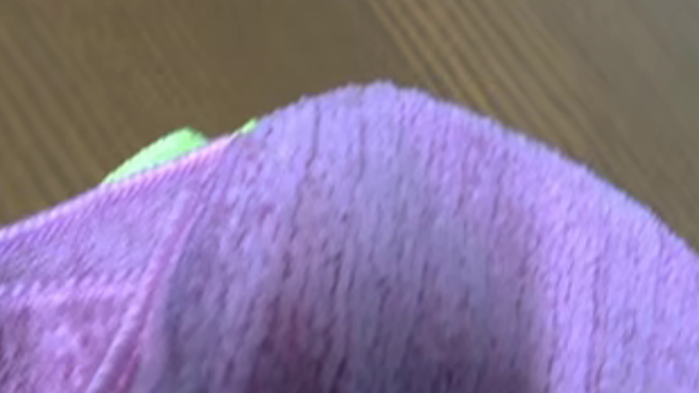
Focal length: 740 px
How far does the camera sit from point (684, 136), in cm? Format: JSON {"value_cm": 32.5}
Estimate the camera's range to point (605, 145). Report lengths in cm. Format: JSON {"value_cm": 29.8}
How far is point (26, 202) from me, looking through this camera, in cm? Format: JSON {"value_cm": 18.5}
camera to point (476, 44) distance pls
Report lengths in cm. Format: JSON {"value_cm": 29.3}
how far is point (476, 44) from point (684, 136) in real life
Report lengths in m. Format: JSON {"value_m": 0.109}
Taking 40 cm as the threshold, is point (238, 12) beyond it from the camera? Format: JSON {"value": false}
